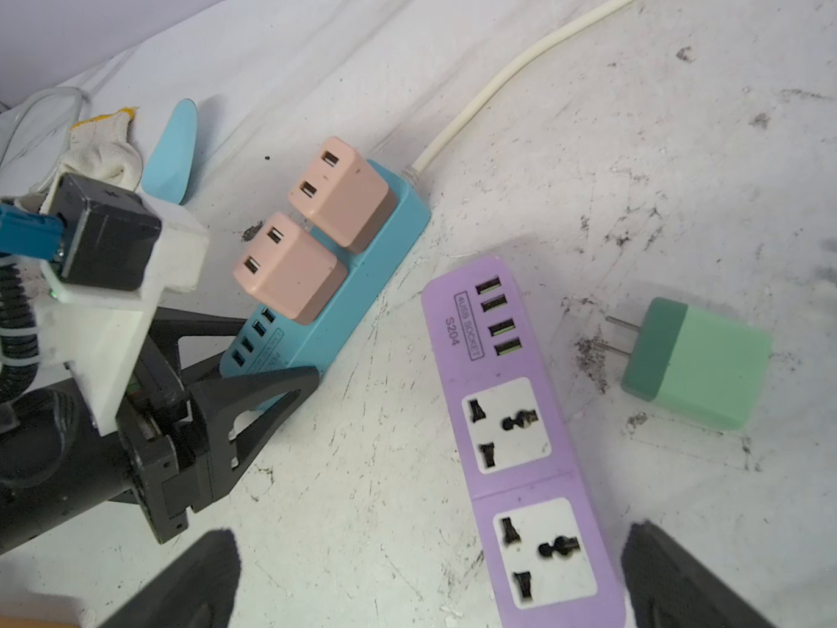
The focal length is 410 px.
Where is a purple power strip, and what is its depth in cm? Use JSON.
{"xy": [557, 590], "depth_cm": 16.4}
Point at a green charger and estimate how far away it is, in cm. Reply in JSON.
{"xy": [699, 356], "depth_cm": 17.0}
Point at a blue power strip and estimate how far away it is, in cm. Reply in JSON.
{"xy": [276, 343], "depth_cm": 24.9}
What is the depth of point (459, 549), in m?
0.210
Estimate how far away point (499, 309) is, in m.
0.204
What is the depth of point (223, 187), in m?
0.355
